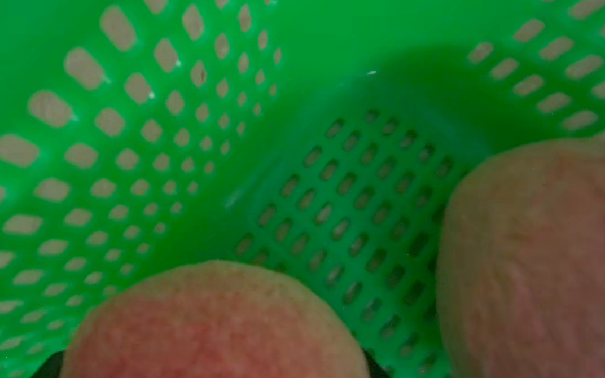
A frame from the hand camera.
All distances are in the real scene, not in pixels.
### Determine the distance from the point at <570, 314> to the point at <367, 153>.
approximately 2.5 inches

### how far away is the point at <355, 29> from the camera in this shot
approximately 4.1 inches

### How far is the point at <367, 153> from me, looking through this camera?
approximately 5.2 inches

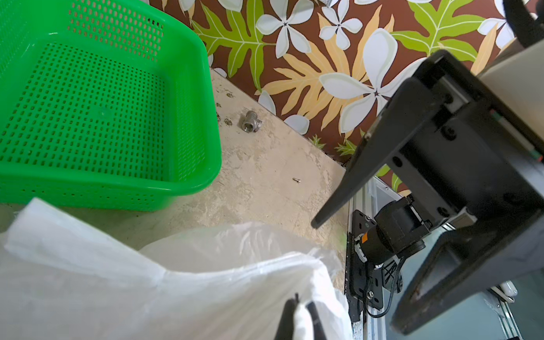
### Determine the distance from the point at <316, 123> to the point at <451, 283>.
approximately 25.8 inches

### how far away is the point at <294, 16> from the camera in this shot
approximately 23.8 inches

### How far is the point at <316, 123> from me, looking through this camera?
approximately 28.9 inches

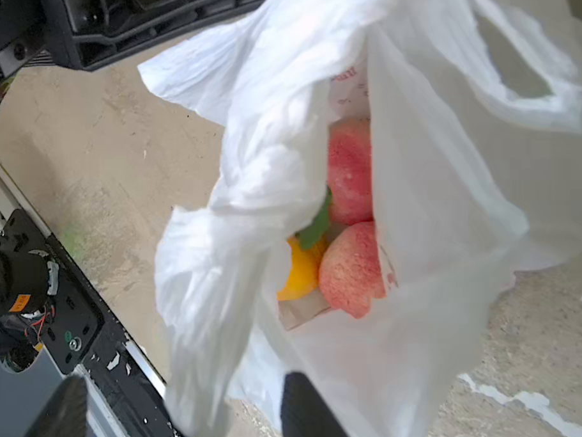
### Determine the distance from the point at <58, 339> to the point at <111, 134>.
approximately 8.7 inches

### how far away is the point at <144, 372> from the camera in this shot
approximately 16.3 inches

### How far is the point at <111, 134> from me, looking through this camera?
approximately 18.3 inches

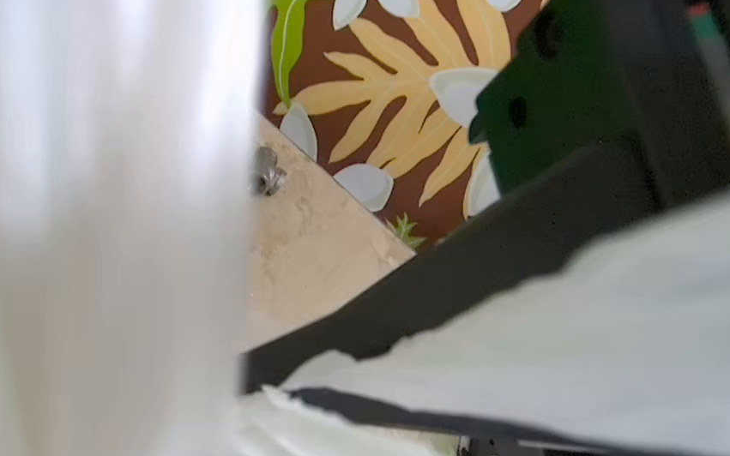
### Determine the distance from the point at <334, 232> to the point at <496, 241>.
approximately 21.0 inches

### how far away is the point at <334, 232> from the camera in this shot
approximately 24.7 inches

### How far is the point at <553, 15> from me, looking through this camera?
approximately 4.5 inches

